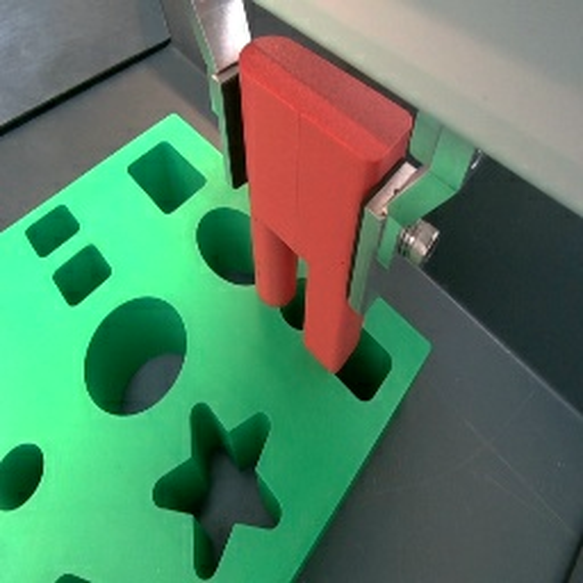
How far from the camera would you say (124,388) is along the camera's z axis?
22.4cm

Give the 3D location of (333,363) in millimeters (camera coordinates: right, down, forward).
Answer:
(24, 26, 172)

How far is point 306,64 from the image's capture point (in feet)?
0.397

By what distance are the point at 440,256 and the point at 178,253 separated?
0.599 ft

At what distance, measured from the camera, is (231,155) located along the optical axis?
5.94 inches

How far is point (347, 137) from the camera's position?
0.347 ft

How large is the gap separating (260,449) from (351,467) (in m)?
0.059

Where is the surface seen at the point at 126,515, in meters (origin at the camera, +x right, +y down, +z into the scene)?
(-0.068, 0.072, 0.150)

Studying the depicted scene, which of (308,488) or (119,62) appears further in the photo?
(119,62)

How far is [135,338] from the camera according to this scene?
21.7cm

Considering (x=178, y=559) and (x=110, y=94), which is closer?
(x=178, y=559)

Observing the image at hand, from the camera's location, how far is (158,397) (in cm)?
22.3

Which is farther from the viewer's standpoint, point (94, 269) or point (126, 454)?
point (94, 269)

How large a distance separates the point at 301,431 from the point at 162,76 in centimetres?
35.0

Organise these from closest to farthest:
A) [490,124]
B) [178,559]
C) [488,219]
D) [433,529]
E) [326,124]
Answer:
[490,124]
[326,124]
[178,559]
[433,529]
[488,219]

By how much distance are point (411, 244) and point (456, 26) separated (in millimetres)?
50

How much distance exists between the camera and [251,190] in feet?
0.489

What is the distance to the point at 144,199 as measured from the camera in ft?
0.773

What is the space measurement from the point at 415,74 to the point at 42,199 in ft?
1.096

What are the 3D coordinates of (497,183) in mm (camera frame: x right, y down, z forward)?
(131, -50, 217)

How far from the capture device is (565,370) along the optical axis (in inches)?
8.63

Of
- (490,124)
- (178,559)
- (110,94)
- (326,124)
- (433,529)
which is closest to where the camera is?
(490,124)

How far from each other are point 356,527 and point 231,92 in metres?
0.175
